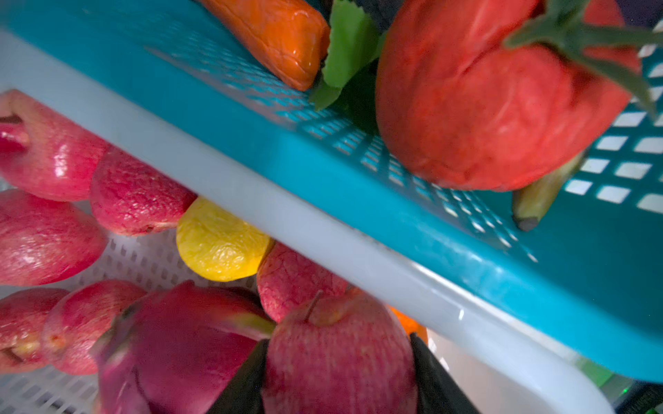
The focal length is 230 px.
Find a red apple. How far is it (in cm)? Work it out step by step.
Position in the image: (337, 358)
Edge pixels: (268, 350), (412, 350)
Span in the image = 412 - 268 = 144 px
Actual span ≈ 4.8 cm
Distance from the camera = focal length × actual span / span in the image = 230 × 4.8 / 144 = 7.7 cm
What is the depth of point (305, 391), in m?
0.068
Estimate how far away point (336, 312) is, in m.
0.082
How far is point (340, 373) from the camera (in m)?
0.068
